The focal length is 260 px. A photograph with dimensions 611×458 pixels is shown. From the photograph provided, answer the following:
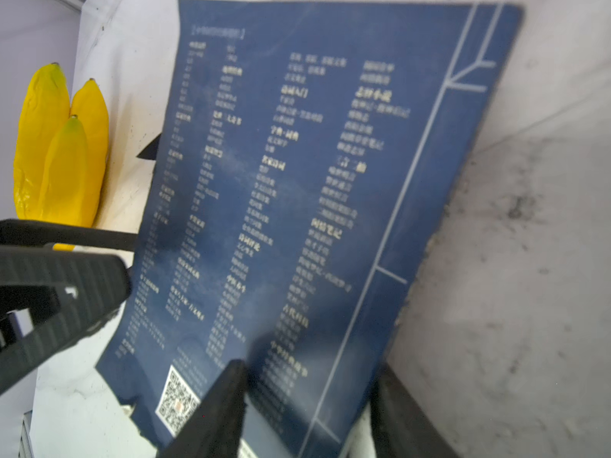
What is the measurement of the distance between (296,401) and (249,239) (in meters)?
0.055

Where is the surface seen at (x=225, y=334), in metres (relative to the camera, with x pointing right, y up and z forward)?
(-0.033, -0.040, 0.106)

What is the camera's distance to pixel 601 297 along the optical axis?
68 mm

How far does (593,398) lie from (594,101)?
0.239ft

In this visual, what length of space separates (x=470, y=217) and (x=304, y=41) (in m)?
0.077

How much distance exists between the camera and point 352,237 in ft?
0.258

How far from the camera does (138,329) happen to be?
141mm

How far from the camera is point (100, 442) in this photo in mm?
259

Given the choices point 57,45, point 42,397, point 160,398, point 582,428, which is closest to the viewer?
point 582,428

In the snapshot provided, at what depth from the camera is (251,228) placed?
9.9 cm

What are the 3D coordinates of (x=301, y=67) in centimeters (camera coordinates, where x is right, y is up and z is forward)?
(-0.1, 5.1, 8.6)

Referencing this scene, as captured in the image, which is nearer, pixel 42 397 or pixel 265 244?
pixel 265 244

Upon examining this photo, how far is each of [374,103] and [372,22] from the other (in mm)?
22

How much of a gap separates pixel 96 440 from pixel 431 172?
0.378 meters

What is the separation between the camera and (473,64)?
6.1 cm

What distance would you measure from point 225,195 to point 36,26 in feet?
2.009

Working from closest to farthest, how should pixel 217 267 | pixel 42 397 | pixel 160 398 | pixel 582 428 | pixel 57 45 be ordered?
pixel 582 428
pixel 217 267
pixel 160 398
pixel 42 397
pixel 57 45

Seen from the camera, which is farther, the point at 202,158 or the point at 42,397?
the point at 42,397

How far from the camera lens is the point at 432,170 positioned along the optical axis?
67mm

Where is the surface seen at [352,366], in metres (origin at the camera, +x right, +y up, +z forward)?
(0.014, -0.038, 0.078)

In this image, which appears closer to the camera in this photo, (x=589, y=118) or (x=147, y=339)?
(x=589, y=118)

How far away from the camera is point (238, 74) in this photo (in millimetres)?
101

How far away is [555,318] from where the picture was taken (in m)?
0.073
